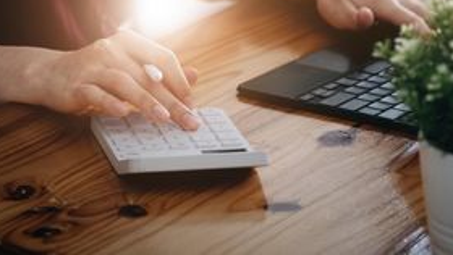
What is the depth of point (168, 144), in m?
1.526
